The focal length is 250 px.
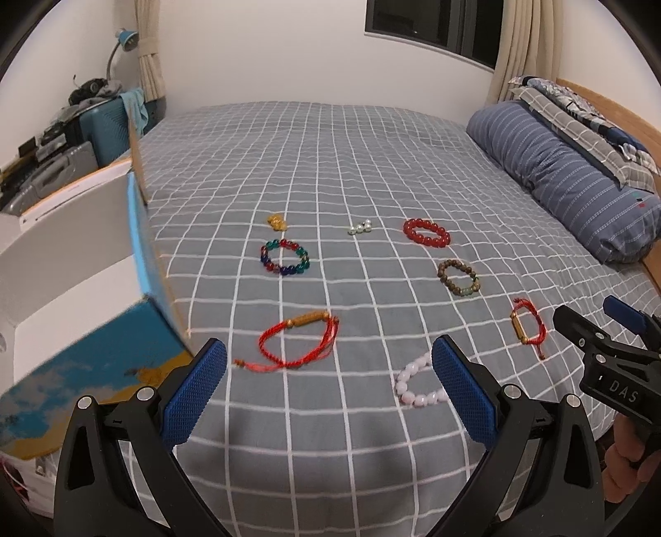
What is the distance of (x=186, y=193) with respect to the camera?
1.450 feet

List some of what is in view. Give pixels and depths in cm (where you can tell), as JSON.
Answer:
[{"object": "gold charm", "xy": [277, 222], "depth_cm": 36.1}, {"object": "red bead bracelet", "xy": [426, 232]}, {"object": "red cord bracelet", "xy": [298, 343]}, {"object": "multicolour bead bracelet", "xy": [285, 258]}, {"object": "pink bead bracelet", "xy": [417, 382]}, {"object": "teal suitcase", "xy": [112, 120]}]

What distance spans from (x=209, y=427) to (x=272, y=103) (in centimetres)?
118.9

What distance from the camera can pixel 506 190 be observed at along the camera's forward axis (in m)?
0.626

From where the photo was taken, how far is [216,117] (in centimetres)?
84.0

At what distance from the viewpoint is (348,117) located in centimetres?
89.0

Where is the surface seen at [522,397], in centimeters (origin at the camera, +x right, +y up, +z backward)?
(6.2, -4.0, -5.6)

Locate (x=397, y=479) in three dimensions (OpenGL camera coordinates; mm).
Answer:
(53, -160, -142)

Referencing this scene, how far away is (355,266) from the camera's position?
0.307 m

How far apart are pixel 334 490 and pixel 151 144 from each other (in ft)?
3.604

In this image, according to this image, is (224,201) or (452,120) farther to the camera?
(452,120)

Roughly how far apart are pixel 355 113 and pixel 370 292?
0.933 meters

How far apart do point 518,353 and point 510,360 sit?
19 mm

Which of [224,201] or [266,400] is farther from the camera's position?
[224,201]

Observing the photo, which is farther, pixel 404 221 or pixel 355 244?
pixel 404 221

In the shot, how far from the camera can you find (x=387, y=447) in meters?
0.163

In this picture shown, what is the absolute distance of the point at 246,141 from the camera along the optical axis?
2.281 ft

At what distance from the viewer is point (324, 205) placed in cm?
41.6
